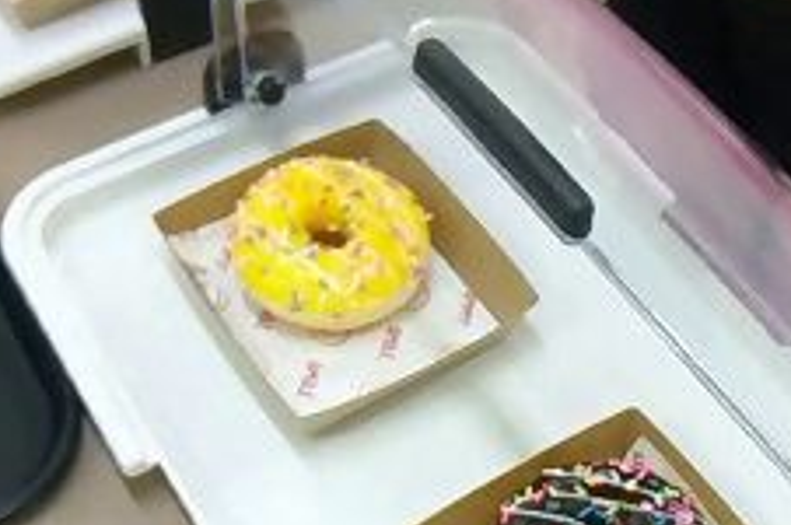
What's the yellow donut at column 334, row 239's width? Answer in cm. 9.0 cm
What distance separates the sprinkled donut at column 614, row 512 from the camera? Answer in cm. 50.3 cm
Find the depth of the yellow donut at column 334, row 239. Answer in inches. 23.8 in
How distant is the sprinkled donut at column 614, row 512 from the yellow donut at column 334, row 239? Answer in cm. 19.6 cm
